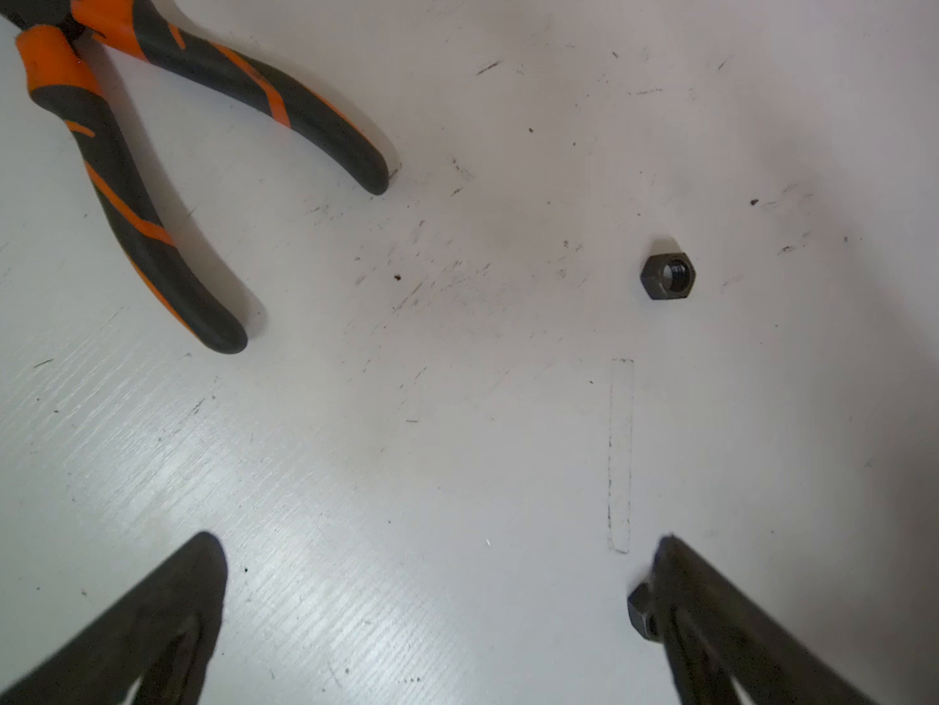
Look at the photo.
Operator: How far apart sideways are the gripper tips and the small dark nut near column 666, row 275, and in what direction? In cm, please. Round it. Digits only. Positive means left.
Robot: -11
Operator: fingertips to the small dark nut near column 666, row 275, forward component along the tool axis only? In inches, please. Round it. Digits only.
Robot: 5
